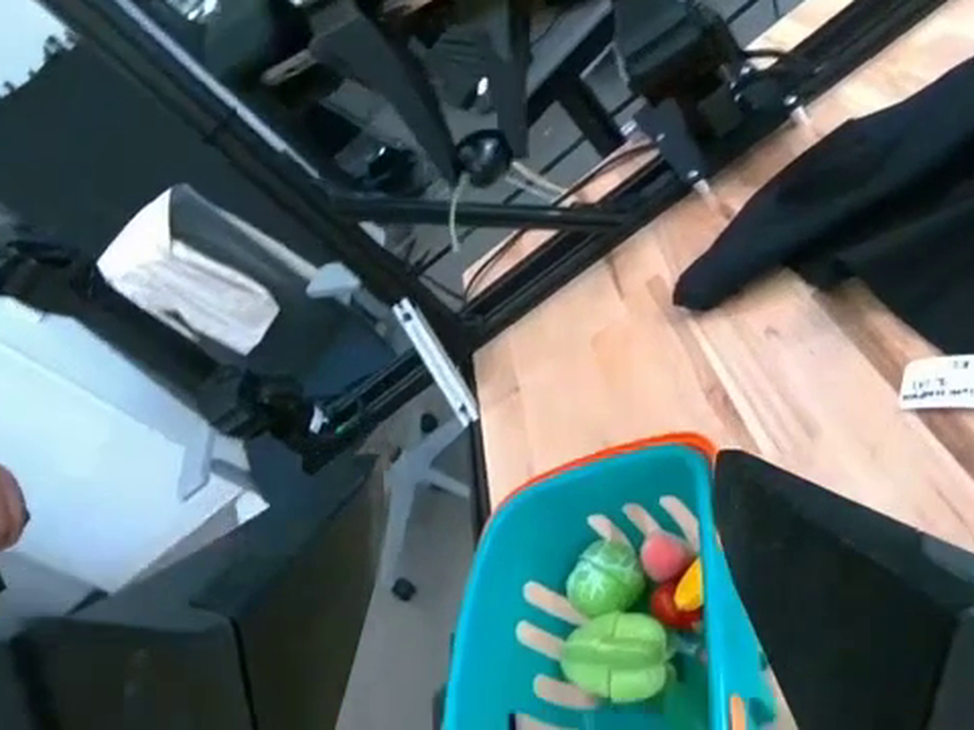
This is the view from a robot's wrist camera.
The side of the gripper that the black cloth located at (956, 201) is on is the right.
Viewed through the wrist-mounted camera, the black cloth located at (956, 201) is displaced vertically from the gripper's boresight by 8mm up.
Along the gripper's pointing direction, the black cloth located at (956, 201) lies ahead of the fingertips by 327mm.
